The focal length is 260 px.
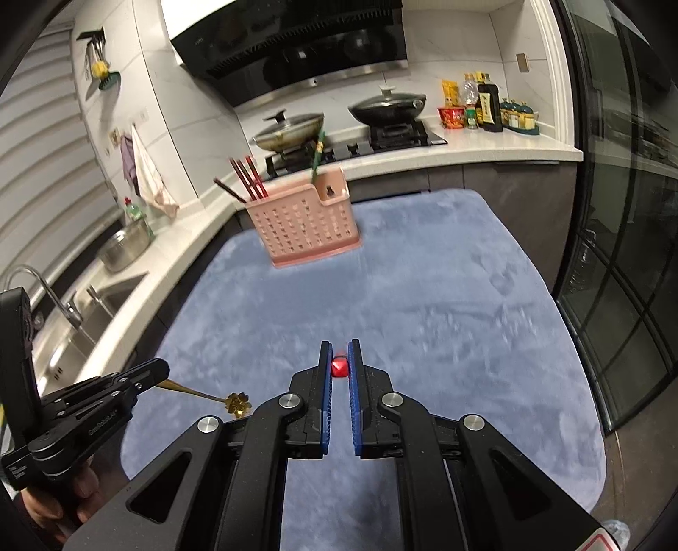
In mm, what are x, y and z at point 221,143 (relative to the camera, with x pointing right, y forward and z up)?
(-561, 1016, 669)

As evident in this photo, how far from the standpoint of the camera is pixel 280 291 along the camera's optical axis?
46.4cm

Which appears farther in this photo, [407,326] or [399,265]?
[399,265]

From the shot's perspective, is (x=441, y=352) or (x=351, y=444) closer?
(x=351, y=444)

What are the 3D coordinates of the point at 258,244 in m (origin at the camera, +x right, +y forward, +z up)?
(-0.208, 0.634, 0.101)

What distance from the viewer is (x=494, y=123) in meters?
0.802

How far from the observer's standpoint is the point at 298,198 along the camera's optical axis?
1.411 ft

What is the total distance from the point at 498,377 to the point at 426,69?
1359mm

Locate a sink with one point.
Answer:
[89,329]

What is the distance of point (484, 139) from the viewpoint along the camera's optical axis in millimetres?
759

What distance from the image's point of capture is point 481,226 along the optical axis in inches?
17.70

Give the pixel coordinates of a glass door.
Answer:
(627,254)

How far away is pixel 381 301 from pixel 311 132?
2.806ft

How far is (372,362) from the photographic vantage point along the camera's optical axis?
0.310 m

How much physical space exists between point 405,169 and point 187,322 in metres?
0.734

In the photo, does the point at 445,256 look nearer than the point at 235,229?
Yes

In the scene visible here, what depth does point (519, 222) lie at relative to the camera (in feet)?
2.655

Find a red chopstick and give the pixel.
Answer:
[339,367]

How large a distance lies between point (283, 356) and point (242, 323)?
0.401 ft

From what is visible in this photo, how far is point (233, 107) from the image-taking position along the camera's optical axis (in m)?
1.043
